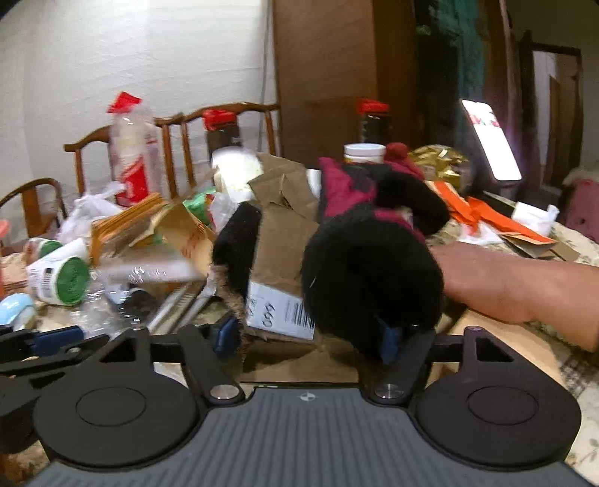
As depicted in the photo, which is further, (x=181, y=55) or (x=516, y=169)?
(x=181, y=55)

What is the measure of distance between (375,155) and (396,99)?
1.329 ft

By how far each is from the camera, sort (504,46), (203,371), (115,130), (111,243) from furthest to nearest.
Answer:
(504,46) → (115,130) → (111,243) → (203,371)

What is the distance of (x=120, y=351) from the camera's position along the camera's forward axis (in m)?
0.069

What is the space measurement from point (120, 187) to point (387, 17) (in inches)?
31.77

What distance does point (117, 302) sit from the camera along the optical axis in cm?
17.8

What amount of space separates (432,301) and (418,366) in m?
0.035

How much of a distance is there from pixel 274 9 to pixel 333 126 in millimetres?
837

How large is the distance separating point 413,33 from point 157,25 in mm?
1119

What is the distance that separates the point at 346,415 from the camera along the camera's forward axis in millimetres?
49

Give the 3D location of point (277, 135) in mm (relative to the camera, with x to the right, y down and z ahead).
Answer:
(-168, -564, 1396)

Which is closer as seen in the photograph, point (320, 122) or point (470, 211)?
point (470, 211)

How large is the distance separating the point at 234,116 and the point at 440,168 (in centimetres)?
37.7

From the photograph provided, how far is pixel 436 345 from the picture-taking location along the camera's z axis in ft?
0.265

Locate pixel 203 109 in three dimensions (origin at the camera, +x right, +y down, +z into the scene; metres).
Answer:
(-0.436, -0.548, 1.001)

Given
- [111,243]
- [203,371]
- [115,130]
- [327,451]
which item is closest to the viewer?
[327,451]

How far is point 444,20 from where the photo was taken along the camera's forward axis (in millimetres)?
683

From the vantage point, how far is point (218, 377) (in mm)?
61

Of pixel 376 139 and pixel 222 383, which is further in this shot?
pixel 376 139

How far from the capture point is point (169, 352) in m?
0.078

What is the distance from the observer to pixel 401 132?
765mm

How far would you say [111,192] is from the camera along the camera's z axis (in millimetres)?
396

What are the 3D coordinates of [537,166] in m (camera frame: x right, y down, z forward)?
(2.419, -0.803, 2.151)
